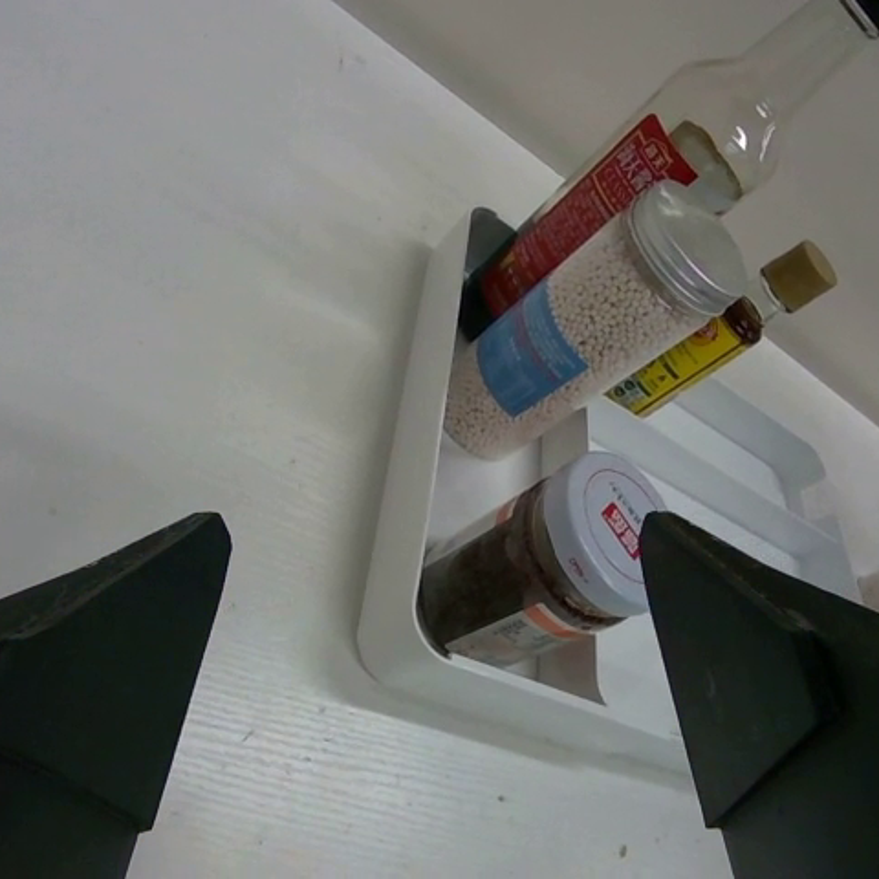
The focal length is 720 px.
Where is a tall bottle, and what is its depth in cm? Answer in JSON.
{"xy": [709, 132], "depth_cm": 29.9}
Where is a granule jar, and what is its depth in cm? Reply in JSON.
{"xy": [542, 575], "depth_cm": 25.3}
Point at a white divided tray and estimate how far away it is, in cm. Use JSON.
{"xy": [599, 709], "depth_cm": 28.3}
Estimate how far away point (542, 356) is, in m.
0.314
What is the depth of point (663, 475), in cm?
46.0
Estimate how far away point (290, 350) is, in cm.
33.0
